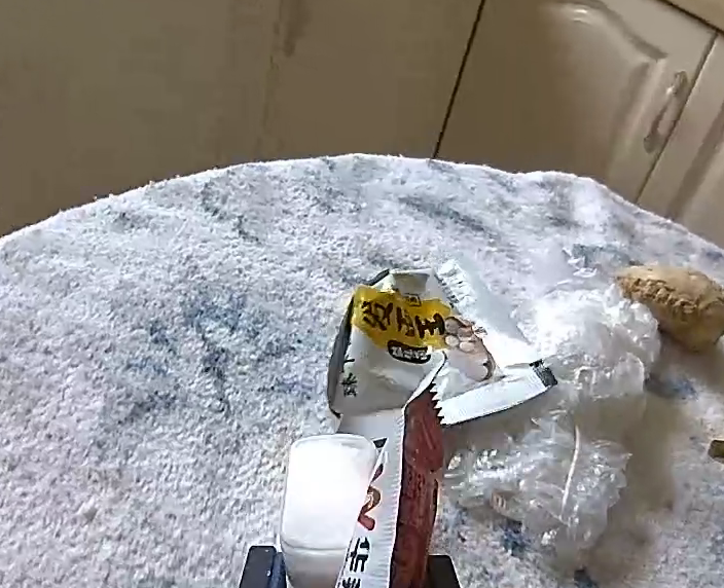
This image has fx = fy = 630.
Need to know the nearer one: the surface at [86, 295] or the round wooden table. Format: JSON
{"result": null}

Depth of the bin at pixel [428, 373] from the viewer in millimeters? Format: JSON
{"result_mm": null}

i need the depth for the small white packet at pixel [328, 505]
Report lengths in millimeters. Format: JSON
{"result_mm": 115}

